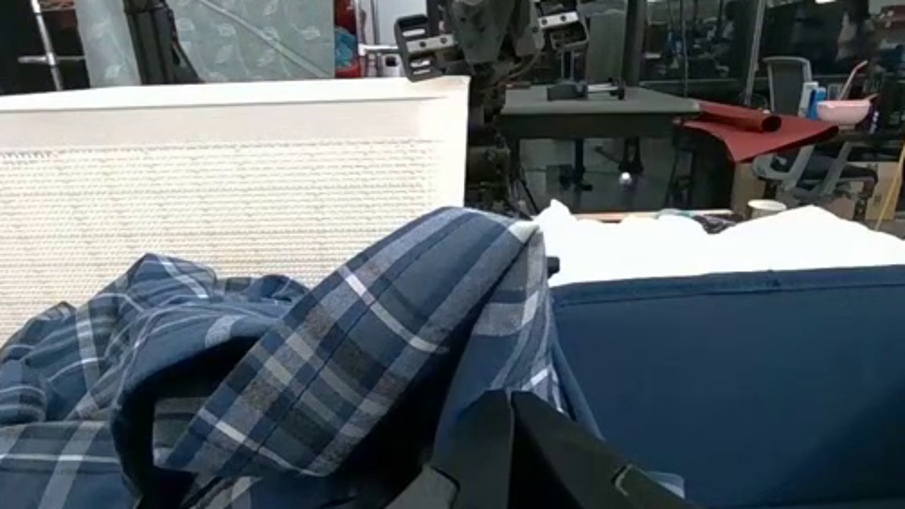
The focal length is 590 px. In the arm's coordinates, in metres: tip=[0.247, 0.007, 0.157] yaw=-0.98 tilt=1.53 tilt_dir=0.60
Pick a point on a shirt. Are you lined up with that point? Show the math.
Shirt: pixel (288, 351)
Where the gripper would land if lowered straight down: (509, 416)
Error right in the picture ≈ -0.043 m
Error up in the picture ≈ 0.010 m
Picture right, in the arm's axes = (cos(yaw), sin(yaw)) = (cos(-0.98), sin(-0.98)) = (0.557, -0.830)
Picture up, in the arm's axes = (-sin(yaw), cos(yaw)) = (0.830, 0.557)
Move = error right · picture right + error up · picture up = -0.043 · (0.557, -0.830) + 0.010 · (0.830, 0.557) = (-0.016, 0.041) m
New position = tip + move = (0.247, 0.007) + (-0.016, 0.041) = (0.231, 0.048) m
Length of the move = √((-0.016)² + 0.041²) = 0.044 m
Lined up (within 0.02 m)? 0.044 ≥ 0.02, so no
